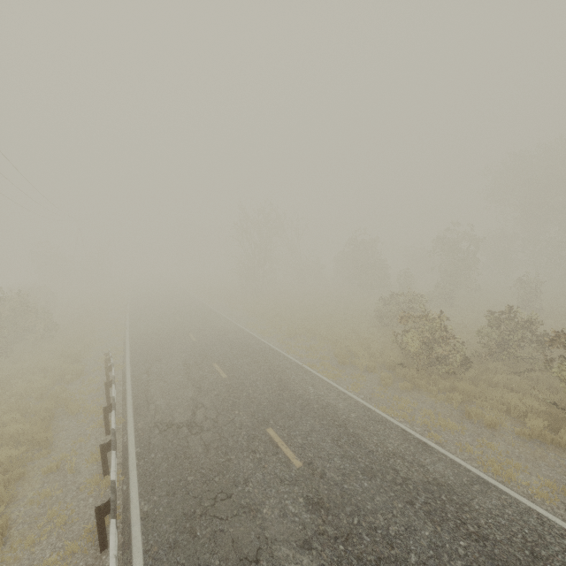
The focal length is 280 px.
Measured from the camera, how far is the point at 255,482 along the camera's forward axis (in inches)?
261

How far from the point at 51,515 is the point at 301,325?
14761 mm

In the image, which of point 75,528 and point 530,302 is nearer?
point 75,528

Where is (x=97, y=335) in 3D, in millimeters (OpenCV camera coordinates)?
(-13124, 3727, 20047)

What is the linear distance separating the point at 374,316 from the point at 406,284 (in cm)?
1110

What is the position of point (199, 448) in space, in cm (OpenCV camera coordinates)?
(-232, 461, 787)

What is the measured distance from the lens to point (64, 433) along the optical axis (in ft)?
30.0

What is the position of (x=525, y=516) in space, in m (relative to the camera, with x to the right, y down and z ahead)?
(4.89, 4.70, 5.70)

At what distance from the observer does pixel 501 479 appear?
6.76 meters

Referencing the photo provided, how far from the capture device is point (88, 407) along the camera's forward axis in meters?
10.6

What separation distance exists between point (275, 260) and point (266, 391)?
28764mm

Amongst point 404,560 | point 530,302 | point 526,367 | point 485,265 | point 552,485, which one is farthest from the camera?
point 485,265

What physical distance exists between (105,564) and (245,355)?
31.3 feet

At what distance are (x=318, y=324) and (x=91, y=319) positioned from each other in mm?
19283

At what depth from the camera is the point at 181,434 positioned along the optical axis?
8.52 m

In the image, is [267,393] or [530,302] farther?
[530,302]

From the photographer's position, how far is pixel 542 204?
30281mm

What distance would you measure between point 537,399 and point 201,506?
11.6 metres

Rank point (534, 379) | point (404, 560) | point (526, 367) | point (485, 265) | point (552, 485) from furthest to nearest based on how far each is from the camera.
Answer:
point (485, 265)
point (526, 367)
point (534, 379)
point (552, 485)
point (404, 560)

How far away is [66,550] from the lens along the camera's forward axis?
217 inches

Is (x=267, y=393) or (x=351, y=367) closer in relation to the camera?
(x=267, y=393)
